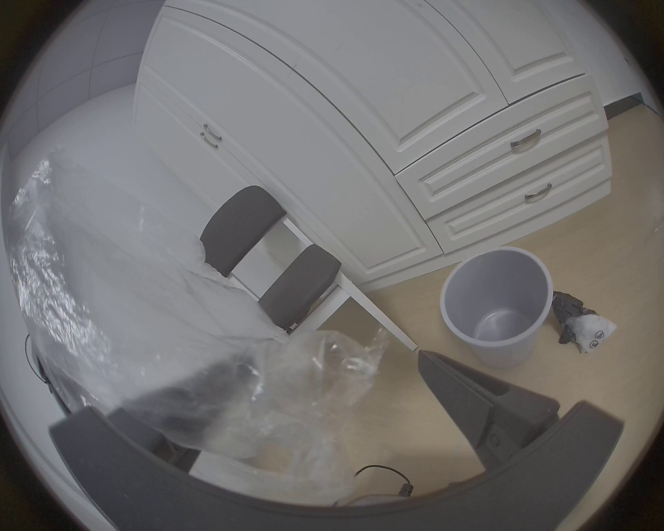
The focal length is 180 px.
> Can you tell how far point x=317, y=123 is from the camera?
446 mm.
> Need the closer of point x=452, y=337 and point x=492, y=267 to the camera.
Point x=492, y=267.
> Which is the more faraway one, point x=310, y=205 or point x=487, y=307?
Point x=310, y=205.
